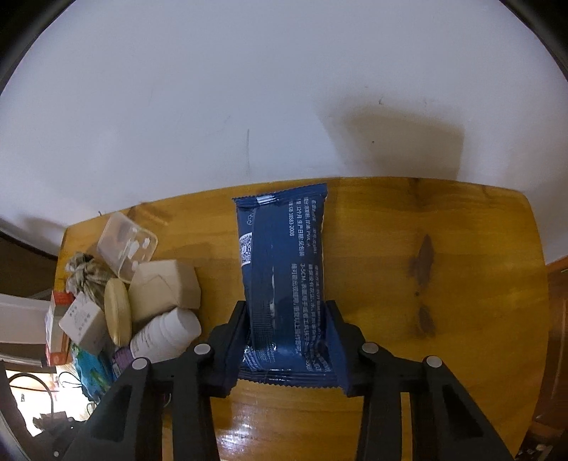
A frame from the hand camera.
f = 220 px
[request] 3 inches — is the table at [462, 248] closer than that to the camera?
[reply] nope
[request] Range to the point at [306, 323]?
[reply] approximately 3.9 inches
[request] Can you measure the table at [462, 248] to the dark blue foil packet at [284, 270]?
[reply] approximately 5.1 inches
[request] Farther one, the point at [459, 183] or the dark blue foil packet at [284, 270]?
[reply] the point at [459, 183]
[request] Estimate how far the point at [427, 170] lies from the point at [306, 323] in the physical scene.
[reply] approximately 5.4 inches
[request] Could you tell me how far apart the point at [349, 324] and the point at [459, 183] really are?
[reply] approximately 5.9 inches
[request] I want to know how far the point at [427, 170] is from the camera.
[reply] approximately 5.2 inches
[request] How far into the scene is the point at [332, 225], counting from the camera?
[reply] approximately 5.4 inches
